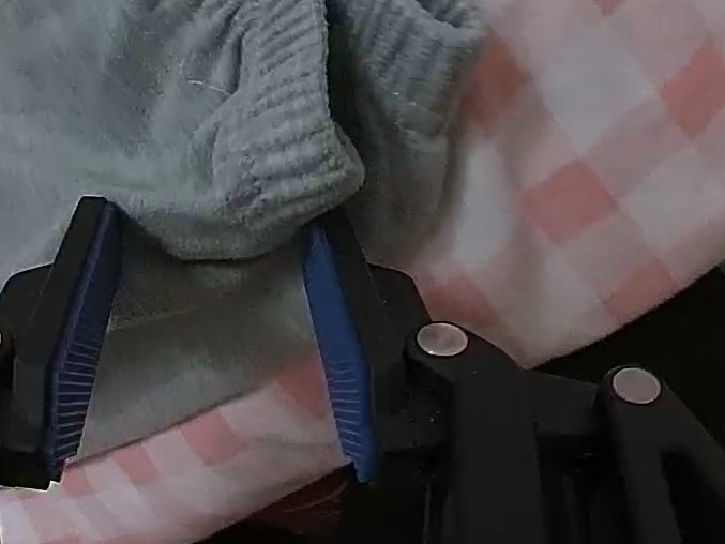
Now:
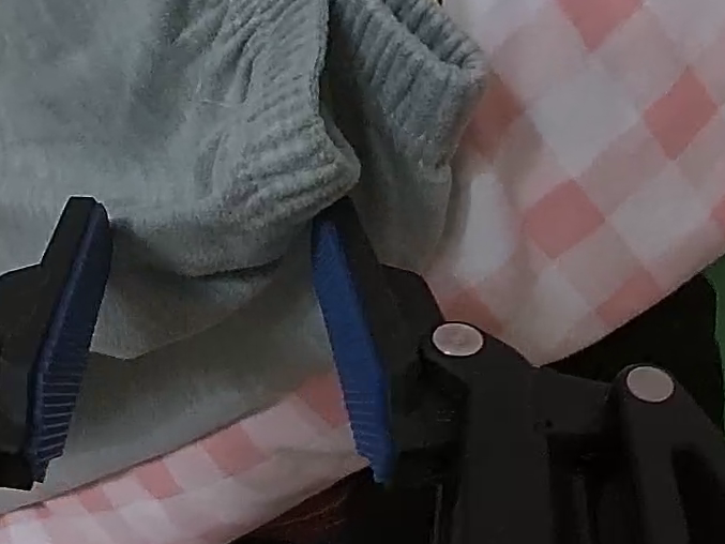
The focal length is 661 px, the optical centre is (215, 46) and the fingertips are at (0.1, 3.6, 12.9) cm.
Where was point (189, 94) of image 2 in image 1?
[169, 68]
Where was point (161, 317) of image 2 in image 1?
[141, 294]
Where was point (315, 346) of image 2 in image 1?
[297, 330]
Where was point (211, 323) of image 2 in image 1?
[195, 305]
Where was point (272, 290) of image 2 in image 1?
[258, 274]
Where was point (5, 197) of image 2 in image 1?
out of view
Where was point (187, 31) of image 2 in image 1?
[168, 0]
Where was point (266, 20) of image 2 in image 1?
out of view
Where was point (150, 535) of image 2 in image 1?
[131, 522]
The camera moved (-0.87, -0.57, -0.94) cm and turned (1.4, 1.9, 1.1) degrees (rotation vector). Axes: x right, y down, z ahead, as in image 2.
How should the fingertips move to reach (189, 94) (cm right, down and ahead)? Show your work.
Same point in image 1: (169, 68)
Lens distortion: small
Without the rotation = (169, 68) rotated by (-1.4, -1.9, -1.1) degrees = (147, 85)
Disparity in x = 147 - 189 = -42 px
Pixels from centre = 147 - 215 = -68 px
Depth = (focal length * move right - pixels from centre * move ahead) / disparity = (661 * (-0.87) - (-68) * (-0.94)) / (-42) = (-575.07 - 63.92) / (-42) = -638.99 / (-42) = 15.2 cm
Right of the camera = (x - centre x) * depth / focal length = (189 - 215) * 15.2 / 661 = -0.6 cm
Down from the camera = (y - centre y) * depth / focal length = (94 - 46) * 15.2 / 661 = 1.1 cm
Offset = (right, down, depth) - fingertips = (-0.6, 1.1, 15.2) - (0.1, 3.6, 12.9) = (-0.7, -2.5, 2.3) cm
Between the fingers? no
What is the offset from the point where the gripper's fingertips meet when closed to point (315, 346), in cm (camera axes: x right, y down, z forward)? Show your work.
Same point in image 1: (297, 330)
Lens distortion: noticeable, but triangulation still works here
Without the rotation = (297, 330) rotated by (-1.4, -1.9, -1.1) degrees = (281, 347)
Disparity in x = 281 - 315 = -34 px
Pixels from centre = 281 - 215 = 66 px
Depth = (focal length * move right - pixels from centre * move ahead) / disparity = (661 * (-0.87) - 66 * (-0.94)) / (-34) = (-575.07 - (-62.04)) / (-34) = -513.03 / (-34) = 15.1 cm
Right of the camera ≈ 2.5 cm
Down from the camera ≈ 7.4 cm
Offset = (right, down, depth) - fingertips = (2.5, 7.4, 15.1) - (0.1, 3.6, 12.9) = (2.4, 3.8, 2.2) cm
Between the fingers? no
